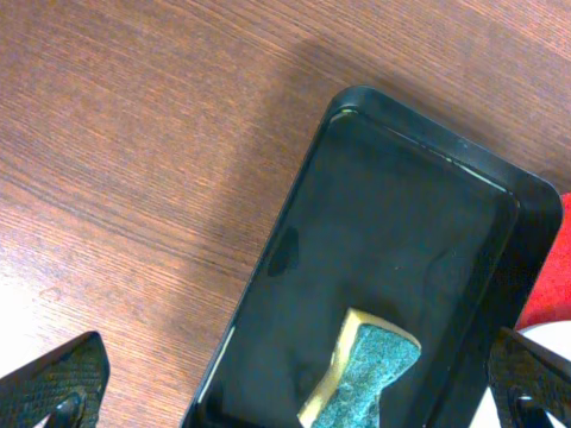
How far does the camera sit from the point at <223, 239>? -> Roughly 0.284 m.
What is the true 3D distance from the point at <334, 257> to the point at <320, 49>? -> Roughly 0.156 m.
Estimate depth: the point at <95, 46>. -> Roughly 0.271 m.
Tell me the distance from the camera to the point at <320, 49>. -> Roughly 0.287 m.
Depth to the point at <334, 257>, please. -> Roughly 0.290 m.
